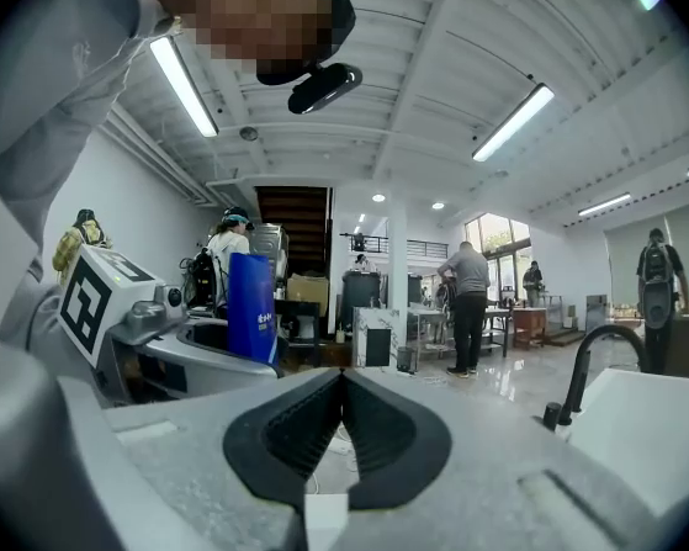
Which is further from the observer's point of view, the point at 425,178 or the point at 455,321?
the point at 425,178

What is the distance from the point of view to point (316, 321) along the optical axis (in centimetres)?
196.2

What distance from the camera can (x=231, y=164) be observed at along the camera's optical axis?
2418 millimetres

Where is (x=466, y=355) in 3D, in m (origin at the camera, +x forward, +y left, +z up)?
(1.897, -1.464, -0.964)

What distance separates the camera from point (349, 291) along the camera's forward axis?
274.5 cm

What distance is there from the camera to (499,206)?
9.468 ft

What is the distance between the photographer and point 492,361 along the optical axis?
7.132 ft

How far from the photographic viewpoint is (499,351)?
2557 mm

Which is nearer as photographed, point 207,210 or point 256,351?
point 256,351

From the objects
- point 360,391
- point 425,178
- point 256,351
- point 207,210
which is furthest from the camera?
point 207,210

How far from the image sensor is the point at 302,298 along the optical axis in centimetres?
233.4

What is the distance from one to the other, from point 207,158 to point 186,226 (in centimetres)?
133.5

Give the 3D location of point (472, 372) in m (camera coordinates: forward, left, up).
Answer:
(1.874, -1.581, -1.204)

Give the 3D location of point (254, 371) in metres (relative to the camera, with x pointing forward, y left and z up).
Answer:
(0.105, 0.058, -0.062)

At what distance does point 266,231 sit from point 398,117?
2279mm

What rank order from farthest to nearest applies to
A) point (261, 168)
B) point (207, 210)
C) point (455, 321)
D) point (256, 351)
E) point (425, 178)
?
point (207, 210) → point (425, 178) → point (261, 168) → point (455, 321) → point (256, 351)

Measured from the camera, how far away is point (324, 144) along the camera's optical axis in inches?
85.28

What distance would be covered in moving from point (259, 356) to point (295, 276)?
281.3 cm

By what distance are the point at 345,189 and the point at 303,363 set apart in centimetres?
274.2

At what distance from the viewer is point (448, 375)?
1.894 metres

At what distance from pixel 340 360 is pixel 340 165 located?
9.200 ft

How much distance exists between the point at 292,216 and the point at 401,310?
2.560 meters

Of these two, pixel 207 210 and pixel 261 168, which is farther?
pixel 207 210
